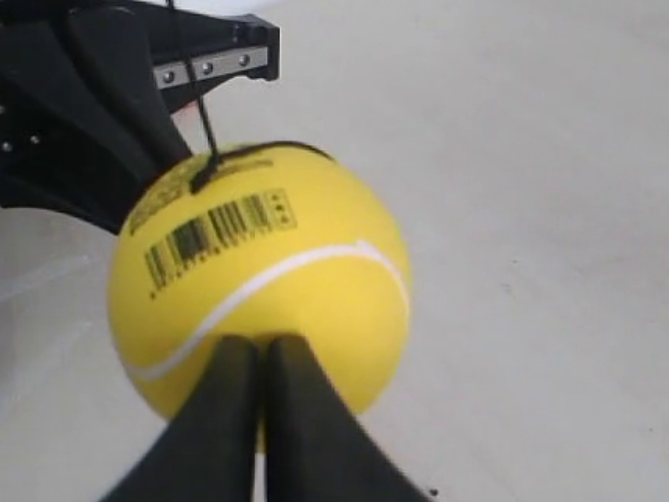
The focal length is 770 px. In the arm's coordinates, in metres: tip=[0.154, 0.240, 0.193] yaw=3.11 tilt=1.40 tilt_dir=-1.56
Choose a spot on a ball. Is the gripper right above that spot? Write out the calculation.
Ball: at (260, 276)
Going straight down, the gripper lands at: (266, 389)
Offset right in the picture: about 0.003 m
Offset up in the picture: about 0.005 m
Picture right, in the arm's axes = (cos(yaw), sin(yaw)) = (cos(3.11), sin(3.11)) = (-1.000, 0.032)
Picture up, in the arm's axes = (-sin(yaw), cos(yaw)) = (-0.032, -1.000)
Move = offset right * picture right + offset up * picture up = 0.003 * (-1.000, 0.032) + 0.005 * (-0.032, -1.000) = (-0.003, -0.005) m
Goal = tip + move = (0.154, 0.240) + (-0.003, -0.005) = (0.151, 0.235) m
Distance to move = sqrt((-0.003)^2 + (-0.005)^2) = 0.006 m
Lined up (within 0.02 m)? 0.006 < 0.02, so yes
